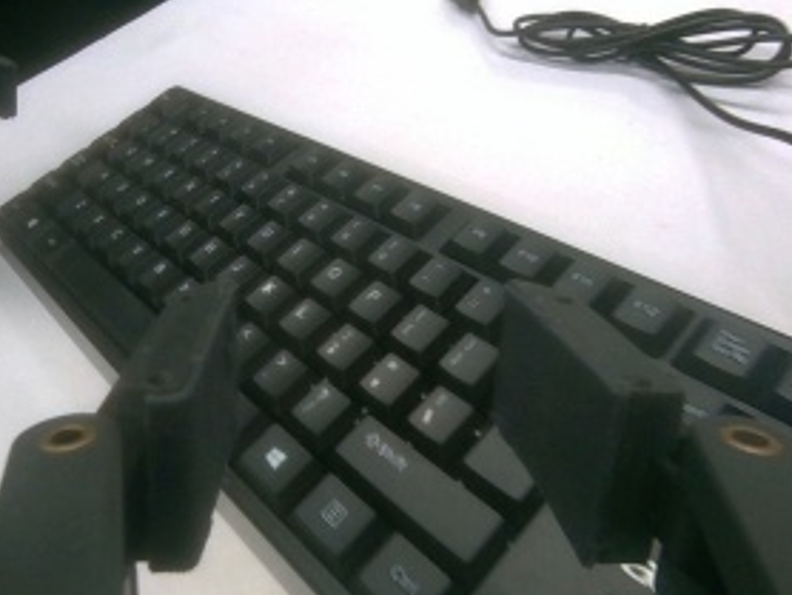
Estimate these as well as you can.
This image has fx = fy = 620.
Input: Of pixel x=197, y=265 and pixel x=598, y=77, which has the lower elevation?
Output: Pixel x=598, y=77.
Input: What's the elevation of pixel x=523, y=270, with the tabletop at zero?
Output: 23mm.
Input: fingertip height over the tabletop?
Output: 85mm.
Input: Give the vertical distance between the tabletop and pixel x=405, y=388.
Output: 21mm.
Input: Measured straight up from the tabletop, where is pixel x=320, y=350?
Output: 22mm.
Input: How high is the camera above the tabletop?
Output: 170mm.
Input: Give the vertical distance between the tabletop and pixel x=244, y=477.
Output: 18mm.
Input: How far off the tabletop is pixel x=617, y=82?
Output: 0mm.
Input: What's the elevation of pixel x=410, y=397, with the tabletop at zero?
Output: 19mm.
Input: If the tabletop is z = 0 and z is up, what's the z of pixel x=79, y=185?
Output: 18mm.
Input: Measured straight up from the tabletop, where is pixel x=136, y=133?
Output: 20mm.
